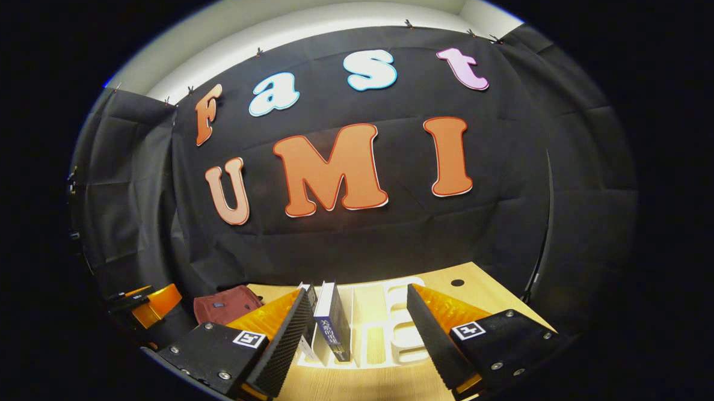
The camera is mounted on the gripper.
### distance from camera to the spot at pixel 310,145, in cm? Roughly is fine. Number only.
58

### What distance separates the spot at pixel 480,258 from the camera, in cm? Roughly is fine. Number only.
68

### Tell me how far into the scene the spot at pixel 424,80 sits, measured from the camera. I need it in cm. Roughly is fine. Number only.
54

### Say how far the spot at pixel 255,187 is from the spot at pixel 247,121. I need it in cm. Roughly is fine. Number only.
29

### Depth of the spot at pixel 255,187 from the viewer, in cm? Roughly is fine. Number only.
62

### I'd like the distance from the camera to the spot at pixel 471,281. I need it in cm. Roughly is fine. Number only.
58

